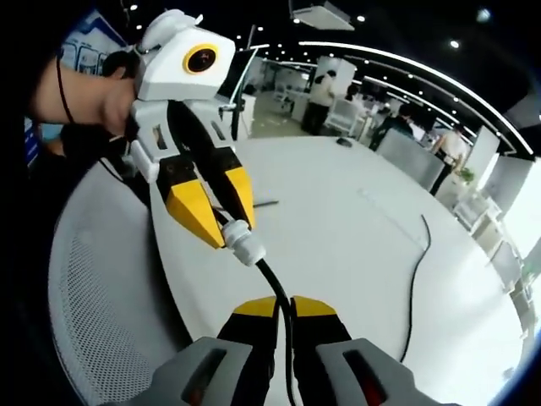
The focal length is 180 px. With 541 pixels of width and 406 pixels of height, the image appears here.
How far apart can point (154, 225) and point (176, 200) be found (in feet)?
0.96

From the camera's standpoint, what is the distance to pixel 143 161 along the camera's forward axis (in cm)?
8.1

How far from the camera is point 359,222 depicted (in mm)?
435

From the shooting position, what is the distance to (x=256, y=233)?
0.35 m

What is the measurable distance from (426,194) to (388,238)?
0.65 metres

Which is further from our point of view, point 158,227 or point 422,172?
point 422,172

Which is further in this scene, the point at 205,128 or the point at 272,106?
the point at 272,106

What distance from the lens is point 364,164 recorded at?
77.4cm

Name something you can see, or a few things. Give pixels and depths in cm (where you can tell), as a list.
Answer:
- cable (272, 282)
- gland (242, 240): 11.1 cm

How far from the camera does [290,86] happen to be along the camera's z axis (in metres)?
4.33

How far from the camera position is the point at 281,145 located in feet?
2.31

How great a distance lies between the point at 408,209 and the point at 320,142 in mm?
536

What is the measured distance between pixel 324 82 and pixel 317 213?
3.59 metres

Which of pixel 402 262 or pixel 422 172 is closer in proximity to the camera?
pixel 402 262

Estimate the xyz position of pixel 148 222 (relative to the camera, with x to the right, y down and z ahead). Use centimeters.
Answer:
(-28.3, 2.7, 31.2)

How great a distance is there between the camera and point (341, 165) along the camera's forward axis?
27.11 inches

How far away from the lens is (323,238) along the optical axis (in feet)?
1.21

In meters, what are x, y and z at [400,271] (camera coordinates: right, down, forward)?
(0.284, 0.144, 0.331)
